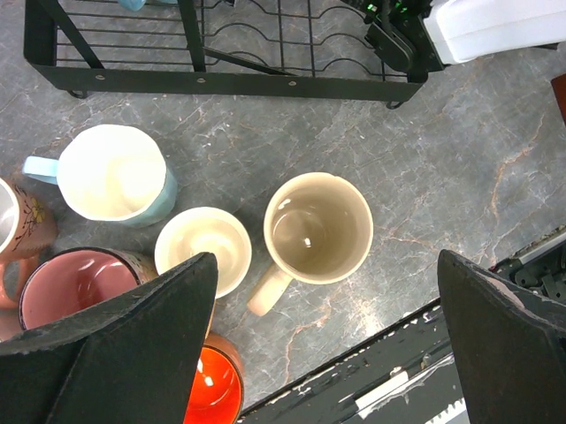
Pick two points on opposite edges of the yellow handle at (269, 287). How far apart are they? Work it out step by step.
Actual size ≈ 4.4 cm
Edge pixels: (253, 312), (282, 270)
Apparent size = √((282 − 253)² + (312 − 270)²) = 51 px
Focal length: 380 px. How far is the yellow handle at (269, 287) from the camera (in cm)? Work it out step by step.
Distance from the camera = focal length × actual size / apparent size = 380 × 4.4 / 51 = 32.8 cm
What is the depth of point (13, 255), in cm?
32.2
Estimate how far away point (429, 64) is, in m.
0.36
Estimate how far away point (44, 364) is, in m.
0.06
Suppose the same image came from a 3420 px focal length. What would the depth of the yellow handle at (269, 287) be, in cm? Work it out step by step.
Distance from the camera = focal length × actual size / apparent size = 3420 × 4.4 / 51 = 295.1 cm
